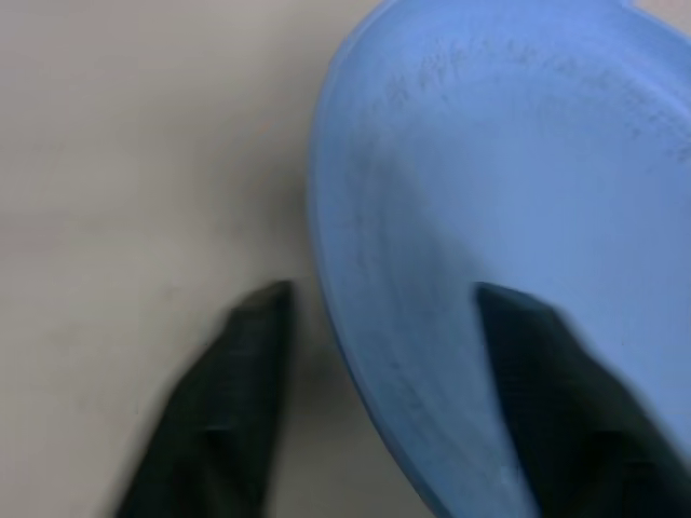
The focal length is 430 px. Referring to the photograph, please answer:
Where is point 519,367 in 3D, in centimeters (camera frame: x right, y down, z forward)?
(3.2, 2.0, 7.9)

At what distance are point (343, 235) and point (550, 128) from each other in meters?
0.101

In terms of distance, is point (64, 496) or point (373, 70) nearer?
point (64, 496)

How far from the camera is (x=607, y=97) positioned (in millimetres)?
169

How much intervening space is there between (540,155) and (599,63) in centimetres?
5.4

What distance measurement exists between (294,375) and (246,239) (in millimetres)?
34

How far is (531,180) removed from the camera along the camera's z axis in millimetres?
147

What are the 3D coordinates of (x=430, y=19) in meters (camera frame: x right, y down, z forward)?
(0.027, -0.079, 0.137)

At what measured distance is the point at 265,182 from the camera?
4.15 inches

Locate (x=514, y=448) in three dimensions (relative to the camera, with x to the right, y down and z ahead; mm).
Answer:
(31, 35, 79)

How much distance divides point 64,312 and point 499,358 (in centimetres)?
9.1

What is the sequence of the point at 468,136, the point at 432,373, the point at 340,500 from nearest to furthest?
the point at 340,500, the point at 432,373, the point at 468,136

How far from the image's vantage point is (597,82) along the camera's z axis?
0.168 meters

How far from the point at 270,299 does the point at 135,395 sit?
0.108 feet

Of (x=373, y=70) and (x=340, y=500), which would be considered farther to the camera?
(x=373, y=70)

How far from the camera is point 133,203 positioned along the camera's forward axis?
0.328 ft

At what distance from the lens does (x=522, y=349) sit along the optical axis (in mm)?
78

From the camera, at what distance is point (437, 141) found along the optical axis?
0.133 m

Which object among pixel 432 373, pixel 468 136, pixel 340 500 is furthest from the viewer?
pixel 468 136

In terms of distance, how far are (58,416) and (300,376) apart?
1.84 inches

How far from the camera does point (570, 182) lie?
0.155 meters

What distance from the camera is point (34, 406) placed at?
0.264ft

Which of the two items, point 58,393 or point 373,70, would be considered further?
point 373,70
